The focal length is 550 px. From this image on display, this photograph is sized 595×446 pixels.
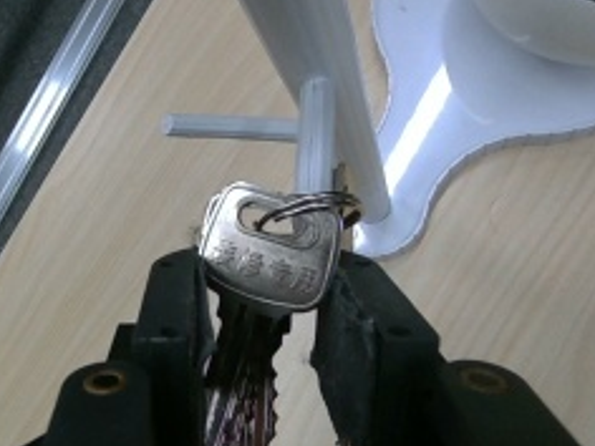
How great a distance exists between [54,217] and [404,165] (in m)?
0.231

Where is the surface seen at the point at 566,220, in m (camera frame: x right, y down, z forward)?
(0.135, -0.001, 0.302)

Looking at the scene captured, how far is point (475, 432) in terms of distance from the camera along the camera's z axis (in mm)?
61

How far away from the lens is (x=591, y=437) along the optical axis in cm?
28.0

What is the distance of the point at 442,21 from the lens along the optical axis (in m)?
0.323

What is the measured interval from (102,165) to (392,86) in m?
0.191

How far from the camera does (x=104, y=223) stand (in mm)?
351

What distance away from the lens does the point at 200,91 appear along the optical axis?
356 millimetres

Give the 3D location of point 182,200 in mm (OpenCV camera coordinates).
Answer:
(-73, -14, 343)

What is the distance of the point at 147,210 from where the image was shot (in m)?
0.347

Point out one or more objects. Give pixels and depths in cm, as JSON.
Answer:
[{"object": "silver key", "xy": [271, 255], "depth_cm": 9.6}]

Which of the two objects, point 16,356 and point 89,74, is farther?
point 89,74

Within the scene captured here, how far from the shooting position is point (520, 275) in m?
0.301

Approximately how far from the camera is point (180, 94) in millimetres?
359

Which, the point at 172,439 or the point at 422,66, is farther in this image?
the point at 422,66

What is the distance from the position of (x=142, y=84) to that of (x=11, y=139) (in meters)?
0.858

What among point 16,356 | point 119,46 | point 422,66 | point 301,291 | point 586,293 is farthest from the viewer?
point 119,46

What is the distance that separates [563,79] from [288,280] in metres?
0.262
